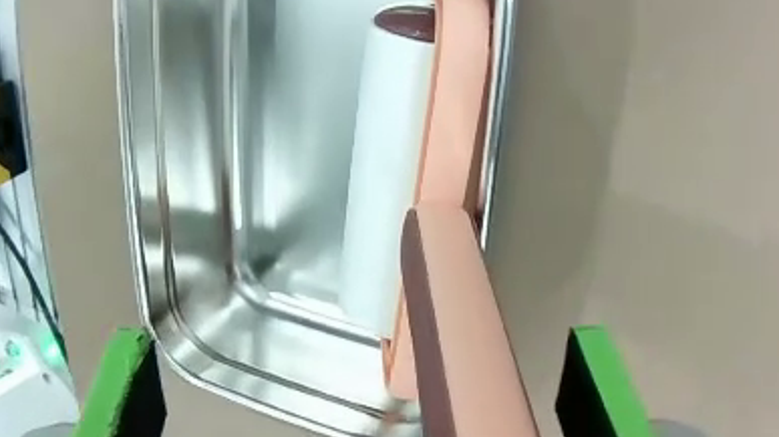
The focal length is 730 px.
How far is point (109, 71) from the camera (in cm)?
30.8
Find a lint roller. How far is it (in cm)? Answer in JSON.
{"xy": [399, 45], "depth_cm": 19.9}
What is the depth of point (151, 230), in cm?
25.8
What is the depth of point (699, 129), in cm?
21.8
